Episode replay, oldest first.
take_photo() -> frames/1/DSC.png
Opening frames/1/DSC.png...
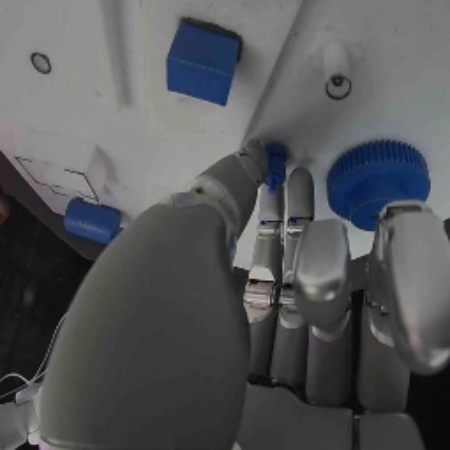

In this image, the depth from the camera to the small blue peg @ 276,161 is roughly one hundred sixteen millimetres.
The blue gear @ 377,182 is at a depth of one hundred two millimetres.
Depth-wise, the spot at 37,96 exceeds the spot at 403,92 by twenty-nine millimetres.
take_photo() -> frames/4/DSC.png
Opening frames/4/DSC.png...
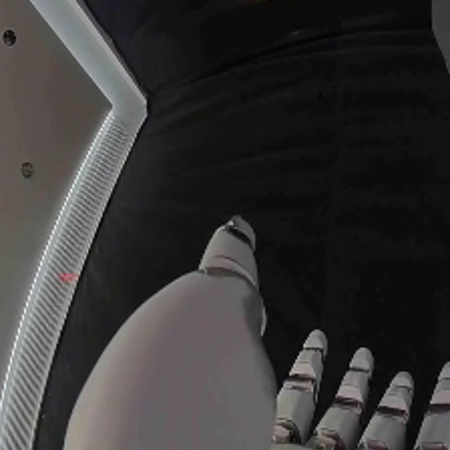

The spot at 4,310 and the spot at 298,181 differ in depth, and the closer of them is the spot at 298,181.
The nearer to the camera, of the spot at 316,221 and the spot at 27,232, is the spot at 316,221.
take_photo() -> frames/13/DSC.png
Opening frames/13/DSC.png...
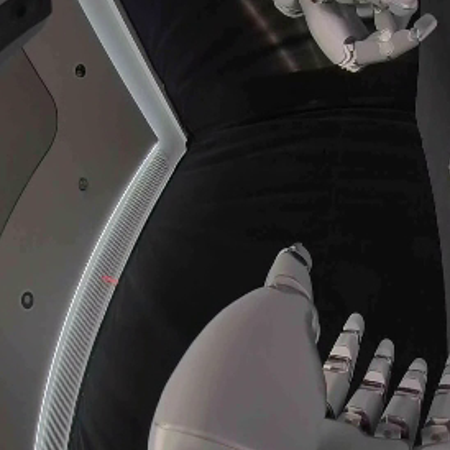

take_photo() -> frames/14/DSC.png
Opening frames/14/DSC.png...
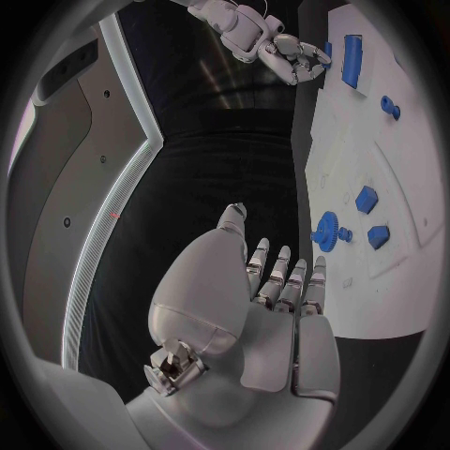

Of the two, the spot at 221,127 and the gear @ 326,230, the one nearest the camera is the gear @ 326,230.
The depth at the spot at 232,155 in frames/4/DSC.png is one thousand forty-eight millimetres.
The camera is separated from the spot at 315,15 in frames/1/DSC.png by sixty-four millimetres.
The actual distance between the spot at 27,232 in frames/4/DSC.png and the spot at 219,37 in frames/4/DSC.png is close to one thousand two hundred fifty-seven millimetres.
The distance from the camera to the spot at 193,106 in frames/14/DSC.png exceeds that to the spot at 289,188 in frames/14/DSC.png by three hundred thirty-eight millimetres.
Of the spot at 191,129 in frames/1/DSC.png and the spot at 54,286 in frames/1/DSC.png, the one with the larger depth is the spot at 54,286 in frames/1/DSC.png.
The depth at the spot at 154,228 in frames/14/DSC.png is nine hundred twenty-four millimetres.
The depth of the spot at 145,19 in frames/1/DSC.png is sixty-eight millimetres.
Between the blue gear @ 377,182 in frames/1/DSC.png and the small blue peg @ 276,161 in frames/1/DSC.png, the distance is fifty-one millimetres.
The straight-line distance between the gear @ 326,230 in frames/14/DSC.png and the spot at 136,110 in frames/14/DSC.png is one thousand eight hundred twenty-one millimetres.
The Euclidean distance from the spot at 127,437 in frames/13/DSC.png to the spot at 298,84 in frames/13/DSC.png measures one thousand six hundred eighty-eight millimetres.
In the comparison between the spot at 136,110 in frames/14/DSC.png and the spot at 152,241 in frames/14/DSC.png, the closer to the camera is the spot at 152,241 in frames/14/DSC.png.
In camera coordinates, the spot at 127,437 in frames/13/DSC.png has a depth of eight hundred thirty-two millimetres.
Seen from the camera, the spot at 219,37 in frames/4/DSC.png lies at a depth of one thousand two hundred eighty-five millimetres.
